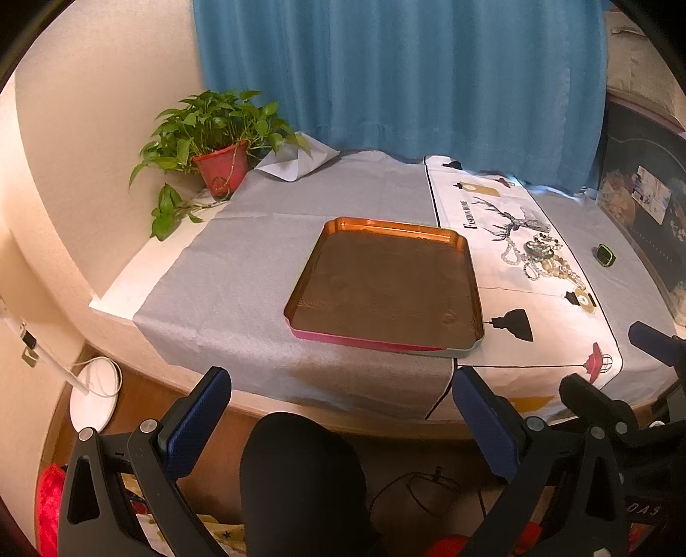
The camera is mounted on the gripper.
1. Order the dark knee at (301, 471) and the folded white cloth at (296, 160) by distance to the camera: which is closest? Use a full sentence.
Between the dark knee at (301, 471) and the folded white cloth at (296, 160), the one that comes first in depth is the dark knee.
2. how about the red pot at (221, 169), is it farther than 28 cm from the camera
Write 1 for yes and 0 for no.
1
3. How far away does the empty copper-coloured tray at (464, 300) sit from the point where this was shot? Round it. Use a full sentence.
The camera sees the empty copper-coloured tray at (464, 300) at a depth of 34 cm.
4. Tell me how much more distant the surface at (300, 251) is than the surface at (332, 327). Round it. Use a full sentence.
The surface at (300, 251) is more remote from the camera than the surface at (332, 327) by 11 cm.
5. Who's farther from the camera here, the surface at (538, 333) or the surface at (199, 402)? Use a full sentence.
Of the two, the surface at (538, 333) and the surface at (199, 402), the farther is the surface at (538, 333).
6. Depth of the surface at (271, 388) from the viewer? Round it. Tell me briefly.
The depth of the surface at (271, 388) is 37 cm.
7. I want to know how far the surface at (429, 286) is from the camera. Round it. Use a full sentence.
Relative to the camera, the surface at (429, 286) sits at a depth of 36 cm.
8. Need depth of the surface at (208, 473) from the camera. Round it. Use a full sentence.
The camera sees the surface at (208, 473) at a depth of 61 cm.
